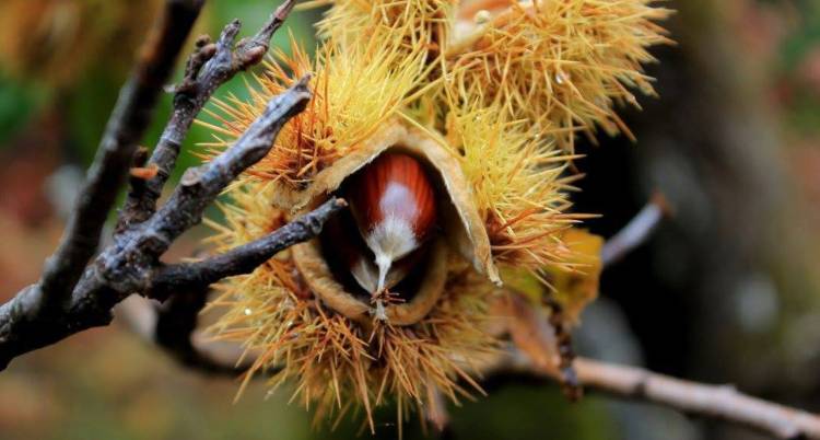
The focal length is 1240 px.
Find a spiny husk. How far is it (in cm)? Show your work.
Location: (343, 339)
Edges: (219, 287), (479, 388)
Span in pixels = √((479 - 219)² + (388 - 287)²) = 279 px
Actual span ≈ 6.5 cm
Distance = focal length · actual span / span in pixels = 1240 · 6.5 / 279 = 28.9 cm
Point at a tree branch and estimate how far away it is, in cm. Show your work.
Location: (242, 253)
Edges: (150, 294), (347, 205)
Span in pixels = √((347 - 150)² + (294 - 205)²) = 216 px
Actual span ≈ 4.2 cm
Distance = focal length · actual span / span in pixels = 1240 · 4.2 / 216 = 24.1 cm
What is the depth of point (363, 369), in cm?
28.7
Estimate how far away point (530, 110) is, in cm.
29.3
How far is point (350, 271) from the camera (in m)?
0.29
